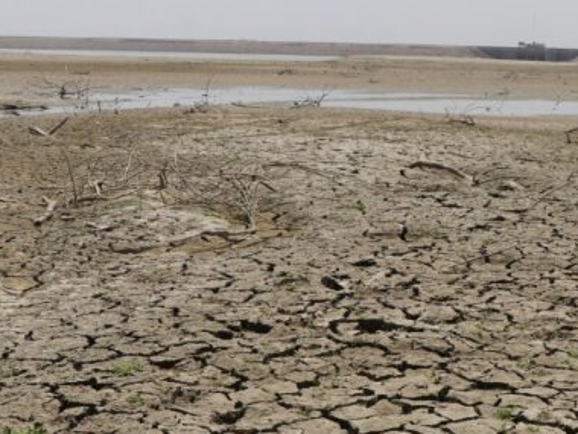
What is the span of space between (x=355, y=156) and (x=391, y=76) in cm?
1846

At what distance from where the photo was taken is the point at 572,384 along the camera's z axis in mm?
4603

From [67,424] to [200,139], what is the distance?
765 centimetres

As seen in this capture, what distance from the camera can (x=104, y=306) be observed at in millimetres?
6081

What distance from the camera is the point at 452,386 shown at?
4.68 meters

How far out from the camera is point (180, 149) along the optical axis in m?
11.0

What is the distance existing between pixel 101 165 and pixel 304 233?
3.41m

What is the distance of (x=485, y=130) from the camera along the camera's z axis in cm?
1324

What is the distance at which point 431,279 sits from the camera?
6341 millimetres

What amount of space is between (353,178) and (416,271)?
293cm

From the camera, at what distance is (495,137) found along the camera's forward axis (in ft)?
40.6

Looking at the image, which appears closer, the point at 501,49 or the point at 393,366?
the point at 393,366

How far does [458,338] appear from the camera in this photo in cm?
530

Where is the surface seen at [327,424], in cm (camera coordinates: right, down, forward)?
(16, 82, 433)

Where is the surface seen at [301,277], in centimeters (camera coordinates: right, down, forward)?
(9, 36, 641)

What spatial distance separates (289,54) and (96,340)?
6001 centimetres

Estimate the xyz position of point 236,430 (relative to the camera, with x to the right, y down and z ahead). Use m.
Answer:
(-0.19, 0.82, 4.29)

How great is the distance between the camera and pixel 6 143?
1184 centimetres

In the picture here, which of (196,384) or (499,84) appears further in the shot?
(499,84)

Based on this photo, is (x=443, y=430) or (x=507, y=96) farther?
(x=507, y=96)

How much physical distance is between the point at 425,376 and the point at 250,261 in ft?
7.42

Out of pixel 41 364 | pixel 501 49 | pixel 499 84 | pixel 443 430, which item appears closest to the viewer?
pixel 443 430

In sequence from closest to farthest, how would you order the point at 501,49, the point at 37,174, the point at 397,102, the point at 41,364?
the point at 41,364 → the point at 37,174 → the point at 397,102 → the point at 501,49
